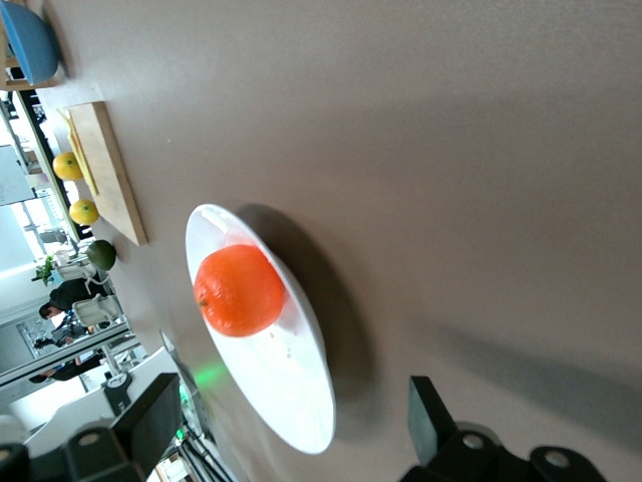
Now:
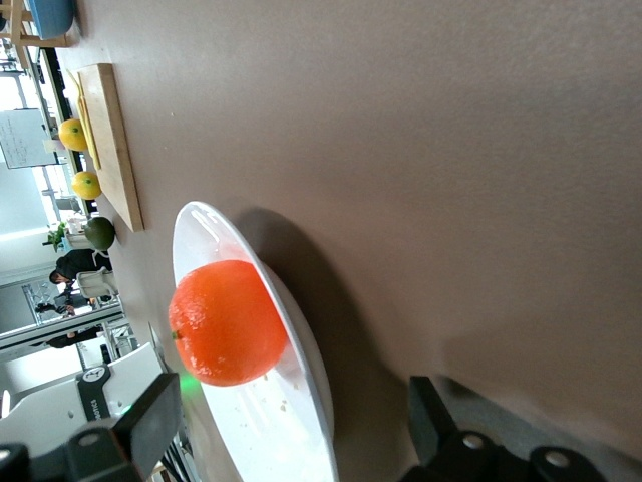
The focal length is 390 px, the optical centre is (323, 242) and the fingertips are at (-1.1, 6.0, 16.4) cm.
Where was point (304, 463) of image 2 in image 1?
[309, 390]
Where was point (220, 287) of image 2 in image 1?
[233, 264]
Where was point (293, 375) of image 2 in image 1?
[293, 324]
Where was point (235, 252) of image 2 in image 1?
[238, 239]
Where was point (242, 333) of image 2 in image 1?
[252, 294]
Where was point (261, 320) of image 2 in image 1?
[265, 284]
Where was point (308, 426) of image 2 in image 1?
[308, 363]
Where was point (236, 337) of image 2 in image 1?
[248, 297]
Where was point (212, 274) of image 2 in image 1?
[225, 255]
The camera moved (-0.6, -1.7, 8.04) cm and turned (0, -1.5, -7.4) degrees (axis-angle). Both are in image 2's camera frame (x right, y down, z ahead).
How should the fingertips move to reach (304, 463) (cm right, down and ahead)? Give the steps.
In image 1: (309, 390)
Lens distortion: small
With the camera's turn undone = (309, 390) rotated by (0, 1.5, 7.4) degrees = (300, 387)
Disparity in y = 387 − 463 = -76 px
Pixels from centre = 387 − 242 = 145 px
Depth = (focal length × move down − pixels from centre × move ahead) / disparity = (390 × (-1.7) − 145 × 8.04) / (-76) = (-663 − 1165.8) / (-76) = -1828.8 / (-76) = 24.1 cm
Right of the camera = (x − centre x) × depth / focal length = (304 − 323) × 24.1 / 390 = -1.2 cm
Down from the camera = (y − centre y) × depth / focal length = (463 − 242) × 24.1 / 390 = 13.7 cm
Offset = (right, down, depth) − fingertips = (-1.2, 13.7, 24.1) − (-1.1, 6.0, 16.4) = (-0.1, 7.7, 7.7) cm
Between the fingers? no
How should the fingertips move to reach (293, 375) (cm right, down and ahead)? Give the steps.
In image 1: (293, 324)
Lens distortion: small
With the camera's turn undone = (293, 324) rotated by (0, 1.5, 7.4) degrees = (293, 320)
Disparity in y = 320 − 375 = -55 px
Pixels from centre = 320 − 242 = 78 px
Depth = (focal length × move down − pixels from centre × move ahead) / disparity = (390 × (-1.7) − 78 × 8.04) / (-55) = (-663 − 627.12) / (-55) = -1290.12 / (-55) = 23.5 cm
Right of the camera = (x − centre x) × depth / focal length = (293 − 323) × 23.5 / 390 = -1.8 cm
Down from the camera = (y − centre y) × depth / focal length = (375 − 242) × 23.5 / 390 = 8.0 cm
Offset = (right, down, depth) − fingertips = (-1.8, 8.0, 23.5) − (-1.1, 6.0, 16.4) = (-0.7, 2.0, 7.1) cm
Between the fingers? no
